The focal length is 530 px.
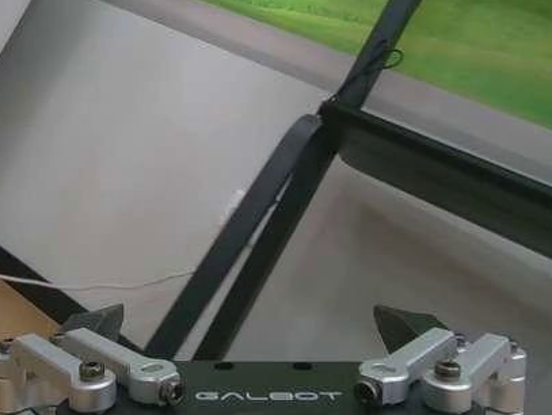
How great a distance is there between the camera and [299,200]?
909 millimetres

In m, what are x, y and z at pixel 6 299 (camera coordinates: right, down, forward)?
(-0.565, 0.193, 1.063)

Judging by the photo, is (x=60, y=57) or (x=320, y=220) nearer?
(x=320, y=220)

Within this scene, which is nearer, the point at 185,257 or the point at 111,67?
the point at 185,257

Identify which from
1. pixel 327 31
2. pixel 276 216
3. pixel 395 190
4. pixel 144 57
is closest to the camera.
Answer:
pixel 276 216

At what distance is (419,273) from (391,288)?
0.182 ft

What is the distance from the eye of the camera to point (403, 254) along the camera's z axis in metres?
0.971

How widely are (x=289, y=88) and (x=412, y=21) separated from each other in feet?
0.883

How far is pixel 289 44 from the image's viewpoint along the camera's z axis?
1099 mm

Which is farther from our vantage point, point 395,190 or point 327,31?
point 327,31

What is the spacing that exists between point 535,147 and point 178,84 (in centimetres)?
70.6

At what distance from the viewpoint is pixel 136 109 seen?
1.160 metres

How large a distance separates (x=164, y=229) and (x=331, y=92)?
437 millimetres

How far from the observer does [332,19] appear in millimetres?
1086

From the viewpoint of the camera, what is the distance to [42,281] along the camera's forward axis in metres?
1.134

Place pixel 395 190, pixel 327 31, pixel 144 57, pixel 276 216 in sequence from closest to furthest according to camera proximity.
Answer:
pixel 276 216
pixel 395 190
pixel 327 31
pixel 144 57

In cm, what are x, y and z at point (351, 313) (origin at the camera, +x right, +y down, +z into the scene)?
(13.4, 19.1, 97.4)

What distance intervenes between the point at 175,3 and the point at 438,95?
0.617 metres

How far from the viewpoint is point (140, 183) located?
3.683 ft

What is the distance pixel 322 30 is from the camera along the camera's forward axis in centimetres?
108.7

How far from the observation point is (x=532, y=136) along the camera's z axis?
0.957 metres

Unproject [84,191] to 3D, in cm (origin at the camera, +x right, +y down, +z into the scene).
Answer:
(-42.9, -3.5, 115.3)

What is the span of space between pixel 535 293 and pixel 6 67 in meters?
1.266
